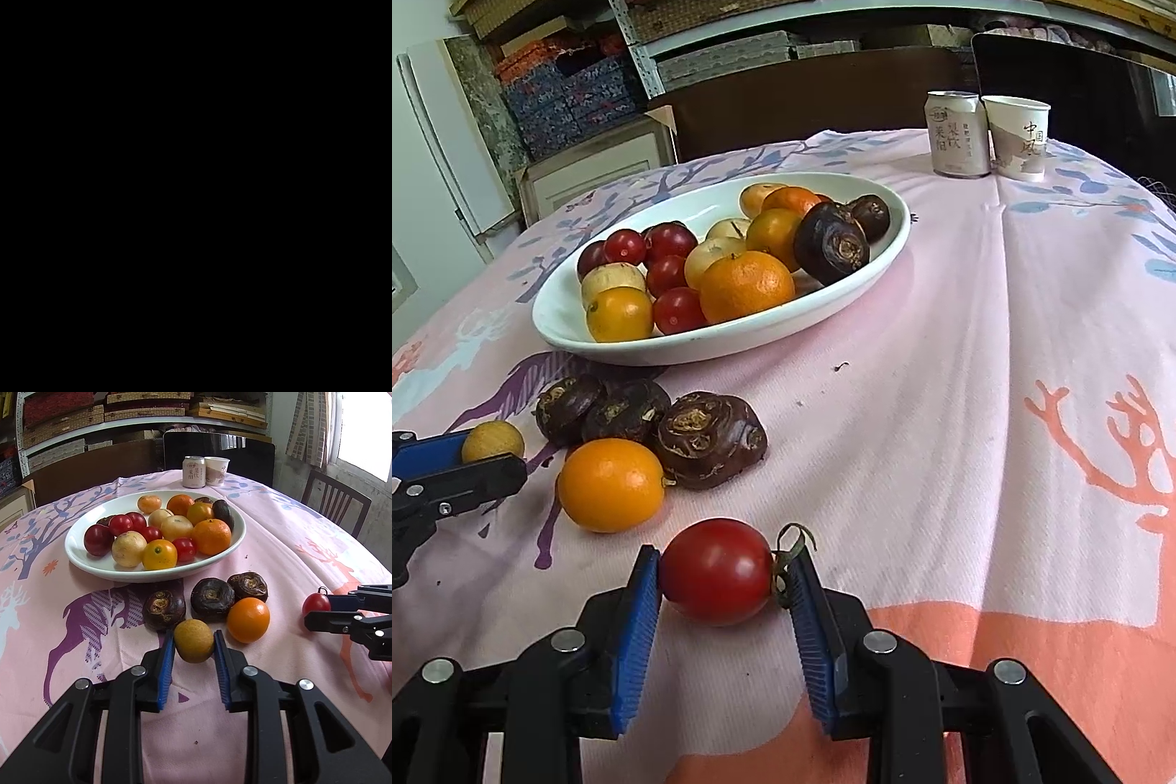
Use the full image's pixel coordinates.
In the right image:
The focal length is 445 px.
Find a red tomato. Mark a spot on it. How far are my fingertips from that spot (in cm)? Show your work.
Where the fingertips would meet: at (730, 568), depth ≈ 12.9 cm
Red tomato: at (718, 568), depth ≈ 10.6 cm
Forward = object depth - fingertip depth = 10.6 - 12.9 = -2.3 cm
Right of the fingertips ≈ -0.3 cm
Down from the fingertips ≈ -0.7 cm
Distance = √(forward² + right² + down²) = √((-2.3)² + (-0.3)² + (-0.7)²) = 2.4 cm
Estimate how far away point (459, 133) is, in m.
1.04
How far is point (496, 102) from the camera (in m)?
1.11
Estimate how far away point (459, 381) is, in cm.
32.0
